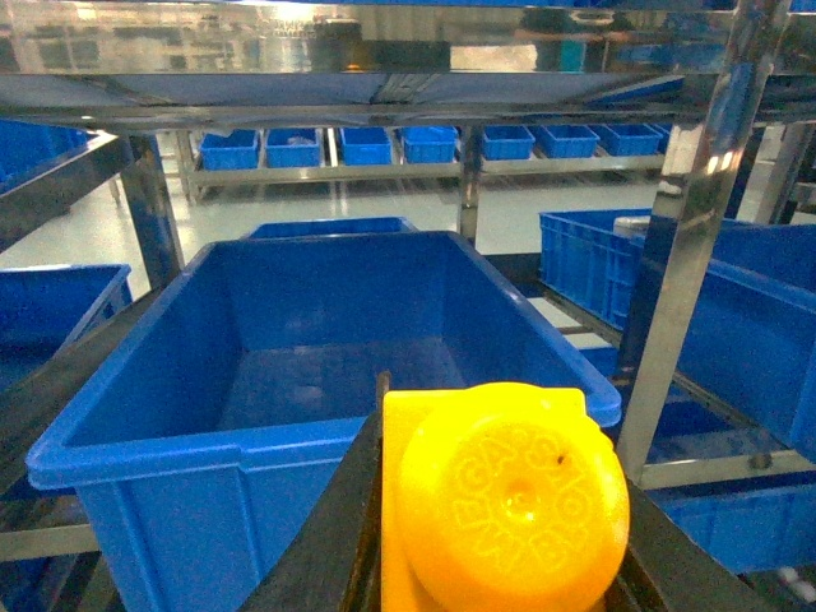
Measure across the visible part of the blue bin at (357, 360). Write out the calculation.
Actual size ~ 40.0 cm
Edges: (80, 497), (511, 285)
Size in pixels = sqrt((511 - 80)**2 + (497 - 285)**2) = 480 px
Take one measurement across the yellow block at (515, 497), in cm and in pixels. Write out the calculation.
Actual size ~ 3.2 cm
Edges: (383, 497), (626, 497)
Size in pixels = 626 - 383 = 243 px
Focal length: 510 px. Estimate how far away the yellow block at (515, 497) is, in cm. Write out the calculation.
Depth = focal length * actual size / size in pixels = 510 * 3.2 / 243 = 6.7 cm
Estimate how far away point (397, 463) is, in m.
0.074
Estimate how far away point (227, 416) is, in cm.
63.8
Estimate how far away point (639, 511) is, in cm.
6.8
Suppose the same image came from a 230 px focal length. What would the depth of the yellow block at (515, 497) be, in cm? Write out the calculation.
Depth = focal length * actual size / size in pixels = 230 * 3.2 / 243 = 3.0 cm
